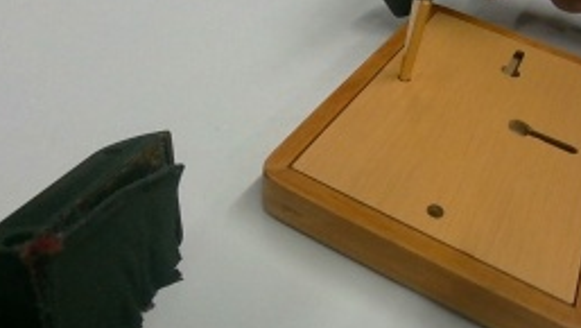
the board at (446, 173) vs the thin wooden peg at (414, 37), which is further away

The thin wooden peg.

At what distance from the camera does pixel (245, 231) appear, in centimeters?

18.3 cm.

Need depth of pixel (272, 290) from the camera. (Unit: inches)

6.6 in.

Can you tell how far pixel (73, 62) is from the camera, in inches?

9.8 in.

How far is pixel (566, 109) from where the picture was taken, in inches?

8.3 in.

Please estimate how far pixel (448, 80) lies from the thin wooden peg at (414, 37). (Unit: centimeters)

2.7 cm.

